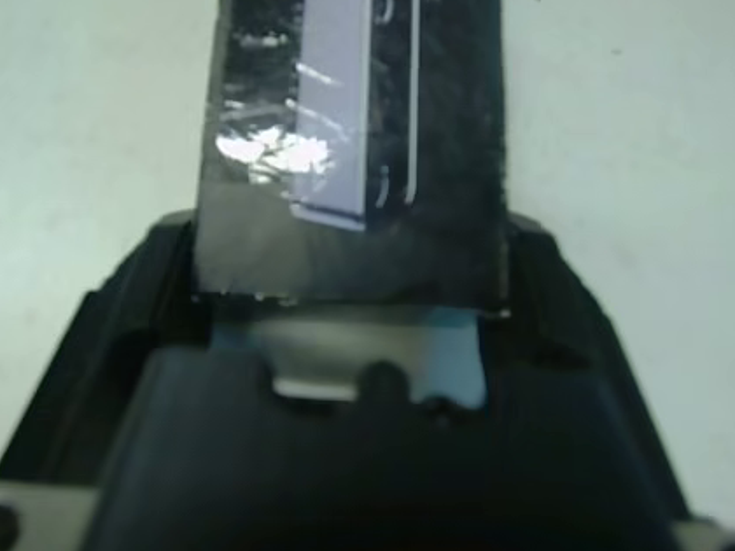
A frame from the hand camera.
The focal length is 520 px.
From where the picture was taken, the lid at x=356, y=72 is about 95 millimetres away.
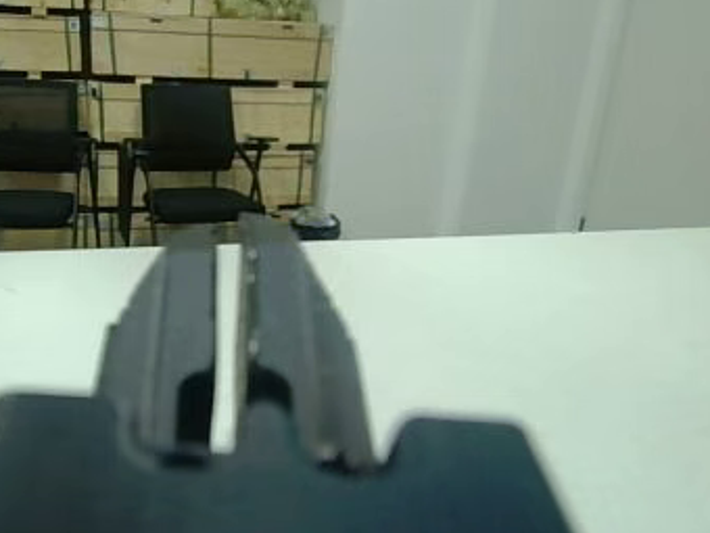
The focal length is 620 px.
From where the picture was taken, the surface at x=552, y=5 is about 2743 millimetres away.
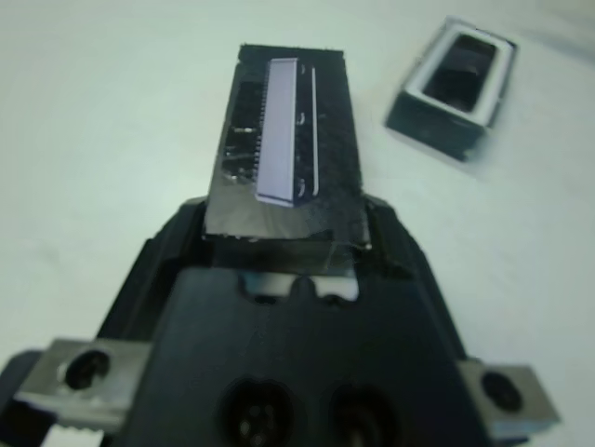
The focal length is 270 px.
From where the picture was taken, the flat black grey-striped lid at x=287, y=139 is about 105 millimetres away.
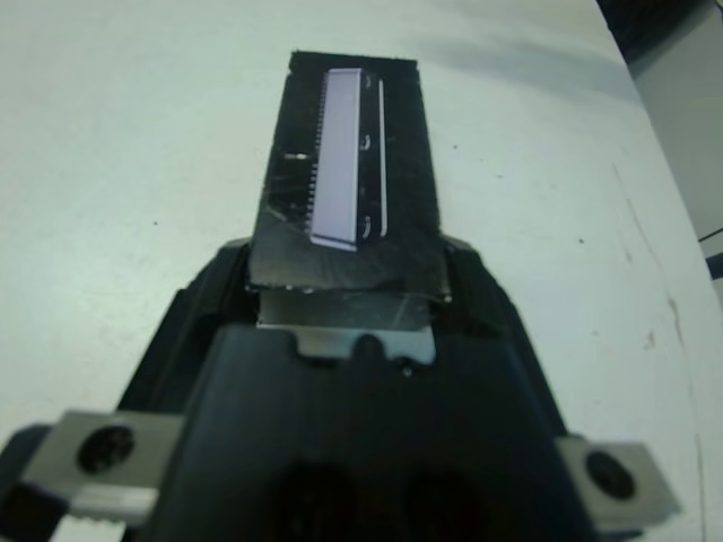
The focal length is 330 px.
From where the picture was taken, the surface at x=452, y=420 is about 48 millimetres away.
